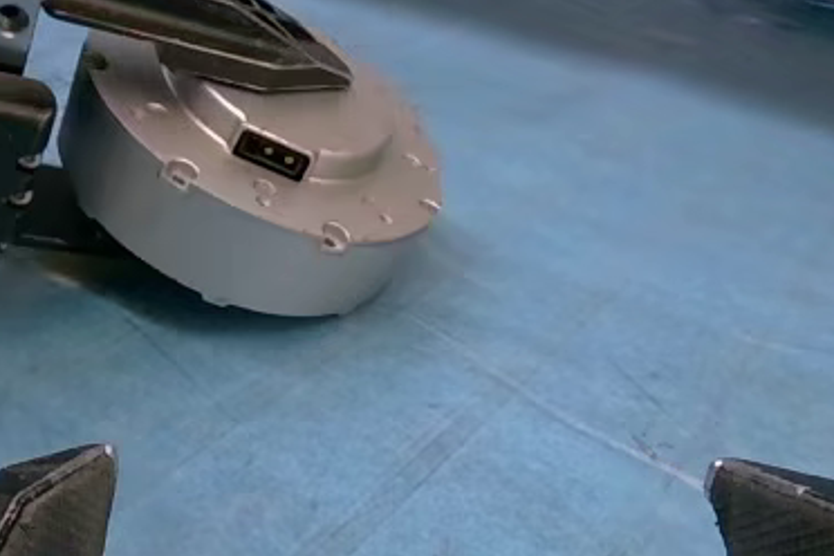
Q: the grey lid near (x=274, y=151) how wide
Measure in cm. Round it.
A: 5 centimeters
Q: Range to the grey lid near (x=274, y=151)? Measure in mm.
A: 193 millimeters
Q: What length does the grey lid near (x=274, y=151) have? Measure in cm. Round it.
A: 9 centimeters
